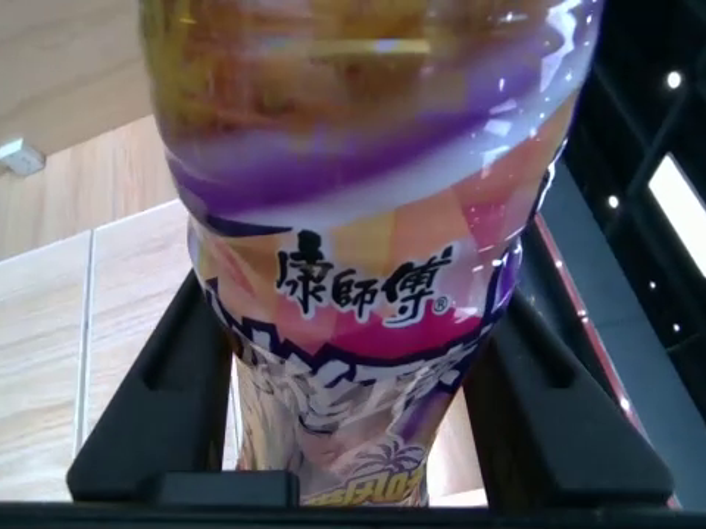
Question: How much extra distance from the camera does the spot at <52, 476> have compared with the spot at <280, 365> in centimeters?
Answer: 26.8cm

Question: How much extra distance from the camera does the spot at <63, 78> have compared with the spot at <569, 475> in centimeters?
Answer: 100.9cm

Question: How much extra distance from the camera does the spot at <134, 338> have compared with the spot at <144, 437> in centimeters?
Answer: 31.4cm

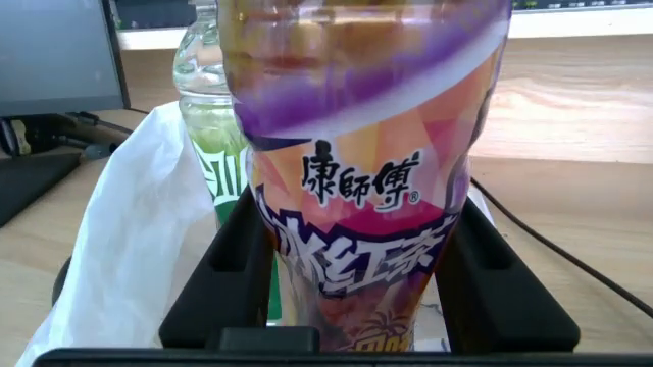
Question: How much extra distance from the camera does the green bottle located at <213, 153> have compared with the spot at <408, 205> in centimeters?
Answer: 8.2cm

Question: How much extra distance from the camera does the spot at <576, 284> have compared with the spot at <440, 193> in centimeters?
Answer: 16.9cm

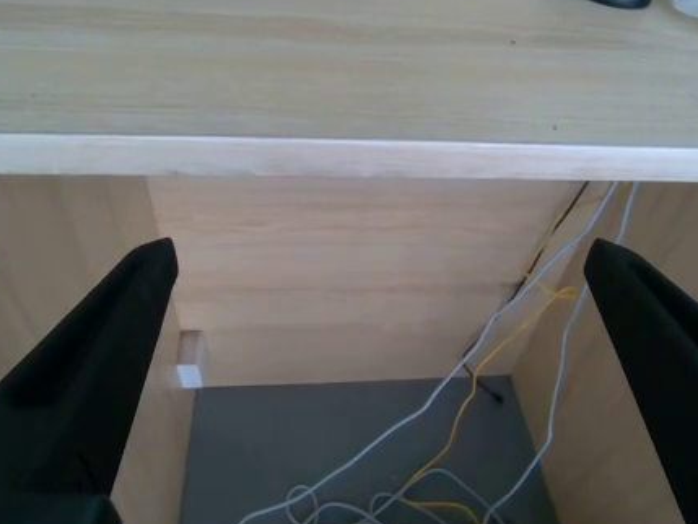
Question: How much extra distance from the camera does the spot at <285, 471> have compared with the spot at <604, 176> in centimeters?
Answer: 79.0cm

